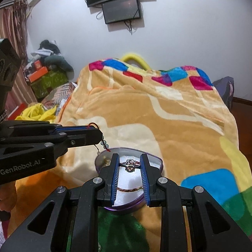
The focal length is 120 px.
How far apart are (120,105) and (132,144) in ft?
0.36

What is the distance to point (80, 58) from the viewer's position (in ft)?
4.50

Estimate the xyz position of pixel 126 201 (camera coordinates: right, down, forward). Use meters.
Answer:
(0.000, 0.087, 0.119)

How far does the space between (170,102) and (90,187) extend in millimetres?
284

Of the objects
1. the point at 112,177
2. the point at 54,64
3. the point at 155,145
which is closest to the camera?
the point at 112,177

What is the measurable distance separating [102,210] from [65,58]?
6.209ft

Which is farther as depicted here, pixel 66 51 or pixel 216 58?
pixel 66 51

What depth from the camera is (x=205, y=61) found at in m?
0.98

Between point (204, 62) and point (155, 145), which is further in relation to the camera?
point (204, 62)

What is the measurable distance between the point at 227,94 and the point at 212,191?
1.25 meters

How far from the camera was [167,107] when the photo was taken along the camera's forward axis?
27.5 cm

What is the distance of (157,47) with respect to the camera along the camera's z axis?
3.516 ft

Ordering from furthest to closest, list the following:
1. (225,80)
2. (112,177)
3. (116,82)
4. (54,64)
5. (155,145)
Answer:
(54,64) > (225,80) > (116,82) > (155,145) > (112,177)

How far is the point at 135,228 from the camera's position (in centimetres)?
10.6

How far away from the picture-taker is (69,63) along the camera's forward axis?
1452mm

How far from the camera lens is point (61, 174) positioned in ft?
0.62

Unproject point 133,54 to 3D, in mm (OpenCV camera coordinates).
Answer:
(84, -805, 1189)

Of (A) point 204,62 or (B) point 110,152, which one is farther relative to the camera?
(A) point 204,62

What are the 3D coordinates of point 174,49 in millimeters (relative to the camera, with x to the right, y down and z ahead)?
(520, -832, 1026)

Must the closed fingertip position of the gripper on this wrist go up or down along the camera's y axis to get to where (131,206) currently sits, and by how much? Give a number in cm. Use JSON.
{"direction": "down", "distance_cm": 5.4}

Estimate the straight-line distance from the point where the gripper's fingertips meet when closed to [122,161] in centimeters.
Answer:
5.2

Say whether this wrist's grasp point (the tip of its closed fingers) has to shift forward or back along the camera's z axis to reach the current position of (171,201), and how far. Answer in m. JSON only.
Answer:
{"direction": "back", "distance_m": 0.073}

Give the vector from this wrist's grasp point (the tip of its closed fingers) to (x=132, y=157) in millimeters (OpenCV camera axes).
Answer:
(7, 10, 52)

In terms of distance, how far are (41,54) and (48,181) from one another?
5.852 ft

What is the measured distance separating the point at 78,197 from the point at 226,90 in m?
1.40

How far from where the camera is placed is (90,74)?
56.7 centimetres

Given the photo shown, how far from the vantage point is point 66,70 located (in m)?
1.48
